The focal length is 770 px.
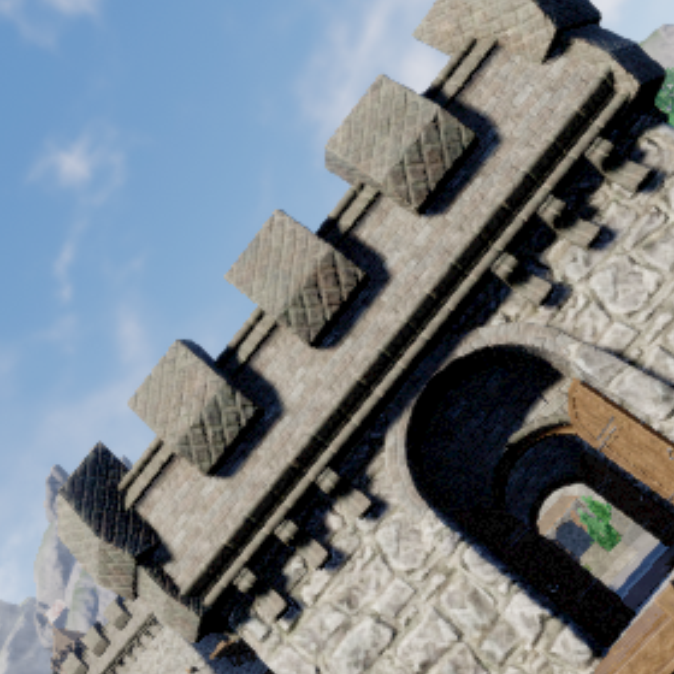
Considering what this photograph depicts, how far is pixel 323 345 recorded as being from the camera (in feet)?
38.9

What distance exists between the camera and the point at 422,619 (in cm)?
1075

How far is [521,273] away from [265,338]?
3.90 metres

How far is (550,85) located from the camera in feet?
39.2

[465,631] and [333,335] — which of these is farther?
[333,335]

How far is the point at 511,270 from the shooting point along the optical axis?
37.7ft

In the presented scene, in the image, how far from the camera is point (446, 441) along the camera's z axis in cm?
1249

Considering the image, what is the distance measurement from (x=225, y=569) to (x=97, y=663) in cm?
4724

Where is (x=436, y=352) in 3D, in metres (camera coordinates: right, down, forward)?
(1.43, 0.28, 11.72)

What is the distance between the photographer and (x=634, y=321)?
11.1 metres

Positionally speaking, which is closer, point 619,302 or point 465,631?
point 465,631

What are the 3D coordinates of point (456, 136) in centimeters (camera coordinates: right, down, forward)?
(164, -283, 1178)

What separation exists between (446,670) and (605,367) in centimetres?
467

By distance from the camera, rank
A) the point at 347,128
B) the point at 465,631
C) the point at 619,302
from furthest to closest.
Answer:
the point at 347,128
the point at 619,302
the point at 465,631

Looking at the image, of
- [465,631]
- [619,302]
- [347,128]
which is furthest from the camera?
[347,128]

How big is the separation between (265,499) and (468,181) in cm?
557

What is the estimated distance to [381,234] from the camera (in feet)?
39.7

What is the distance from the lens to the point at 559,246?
11722 millimetres

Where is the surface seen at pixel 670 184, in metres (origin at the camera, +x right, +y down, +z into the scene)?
(4.51, -2.02, 11.51)

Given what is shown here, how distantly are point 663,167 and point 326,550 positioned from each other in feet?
23.6

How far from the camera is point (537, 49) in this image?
12.0 meters

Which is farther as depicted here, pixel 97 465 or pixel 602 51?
pixel 97 465

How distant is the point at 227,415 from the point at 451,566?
3958mm
